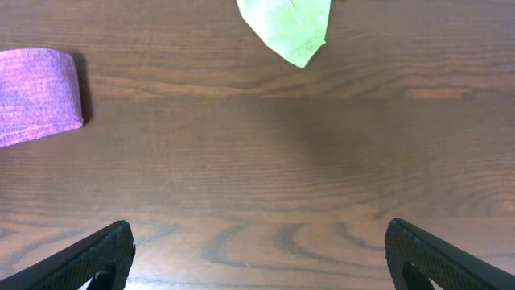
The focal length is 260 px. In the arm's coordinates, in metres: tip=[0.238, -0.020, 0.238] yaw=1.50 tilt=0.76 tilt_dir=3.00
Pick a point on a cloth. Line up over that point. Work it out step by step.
Cloth: pixel (40, 93)
Going straight down, the gripper lands at: (242, 234)
Gap right in the image ≈ -0.259 m
Gap up in the image ≈ 0.165 m
Image right, in the arm's axes = (cos(yaw), sin(yaw)) = (cos(1.50), sin(1.50)) = (0.071, 0.997)
Image up, in the arm's axes = (-sin(yaw), cos(yaw)) = (-0.997, 0.071)
Move = gap right * image right + gap up * image up = -0.259 * (0.071, 0.997) + 0.165 * (-0.997, 0.071) = (-0.183, -0.247) m
Target = tip + move = (0.238, -0.020) + (-0.183, -0.247) = (0.055, -0.267) m
Length of the move = sqrt((-0.183)^2 + (-0.247)^2) = 0.307 m
Lined up before moving (within 0.02 m)? 0.307 >= 0.02, so no
